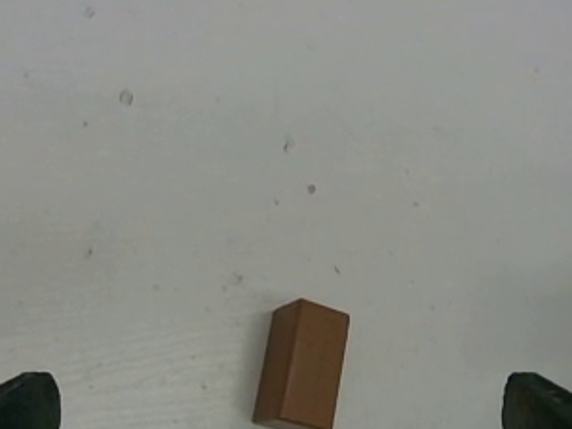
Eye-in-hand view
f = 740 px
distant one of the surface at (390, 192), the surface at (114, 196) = surface at (390, 192)
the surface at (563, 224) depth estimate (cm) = 50.2
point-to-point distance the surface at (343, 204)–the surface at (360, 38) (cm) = 11.1
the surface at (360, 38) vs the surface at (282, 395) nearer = surface at (282, 395)
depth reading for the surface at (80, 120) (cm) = 36.8
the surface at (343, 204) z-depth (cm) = 42.3
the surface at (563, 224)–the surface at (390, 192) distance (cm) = 14.4
